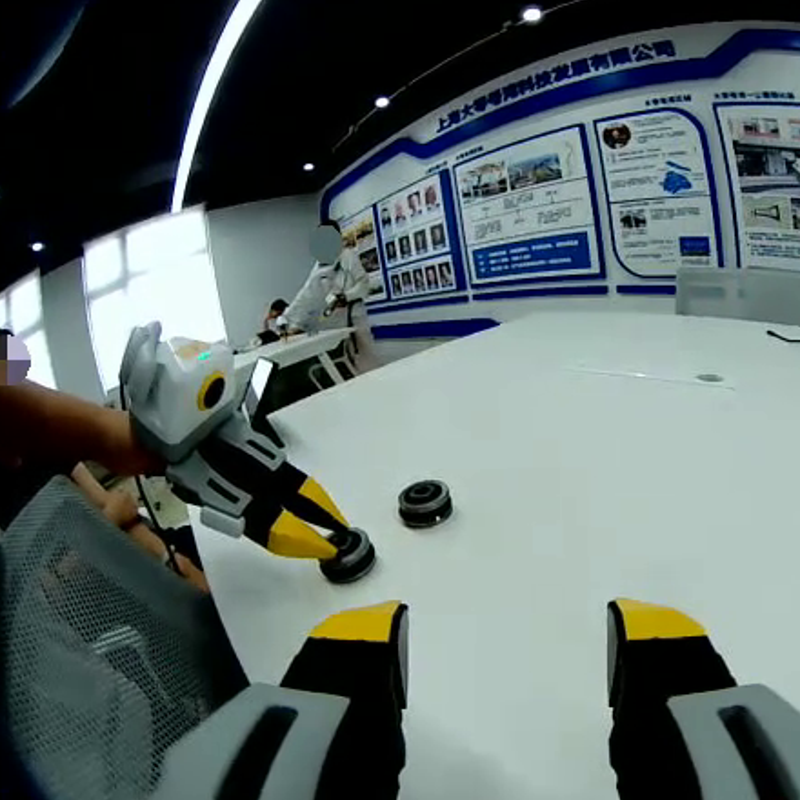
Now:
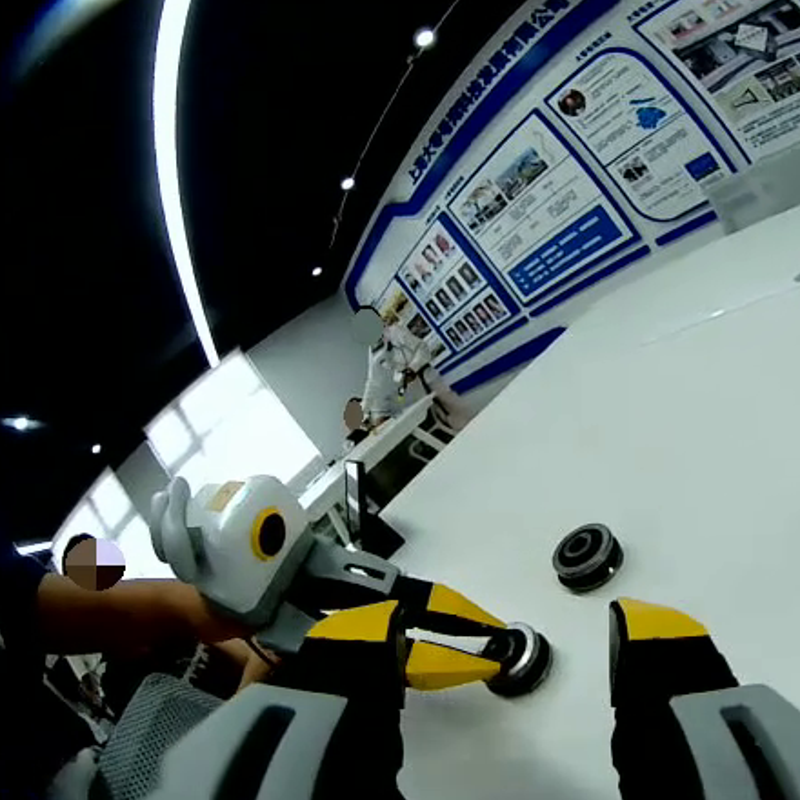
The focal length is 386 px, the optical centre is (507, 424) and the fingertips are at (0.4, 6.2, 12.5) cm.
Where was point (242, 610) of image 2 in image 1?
[169, 441]
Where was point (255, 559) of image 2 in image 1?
[195, 406]
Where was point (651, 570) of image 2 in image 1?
[472, 531]
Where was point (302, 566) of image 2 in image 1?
[217, 428]
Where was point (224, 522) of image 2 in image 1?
[186, 370]
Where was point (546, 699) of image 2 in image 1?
[360, 592]
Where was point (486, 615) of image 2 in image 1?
[338, 514]
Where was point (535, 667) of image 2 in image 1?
[359, 563]
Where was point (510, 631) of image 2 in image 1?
[351, 532]
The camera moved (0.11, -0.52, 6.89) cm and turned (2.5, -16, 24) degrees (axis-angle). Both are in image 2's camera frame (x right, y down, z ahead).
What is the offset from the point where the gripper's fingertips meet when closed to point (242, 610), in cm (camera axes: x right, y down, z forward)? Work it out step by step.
In image 1: (169, 441)
Lens distortion: too large to triangulate
Estimated depth ≈ 14.2 cm
Right of the camera ≈ -13.2 cm
Down from the camera ≈ 9.3 cm
Offset = (right, down, depth) − fingertips = (-13.2, 9.3, 14.2) − (0.4, 6.2, 12.5) = (-13.6, 3.1, 1.7) cm
If I closed now, would that point be between the fingertips? no
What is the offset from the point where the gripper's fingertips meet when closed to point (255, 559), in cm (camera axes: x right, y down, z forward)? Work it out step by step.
In image 1: (195, 406)
Lens distortion: too large to triangulate
Estimated depth ≈ 14.8 cm
Right of the camera ≈ -12.1 cm
Down from the camera ≈ 6.5 cm
Offset = (right, down, depth) − fingertips = (-12.1, 6.5, 14.8) − (0.4, 6.2, 12.5) = (-12.5, 0.3, 2.3) cm
If I closed now, would that point be between the fingertips? no
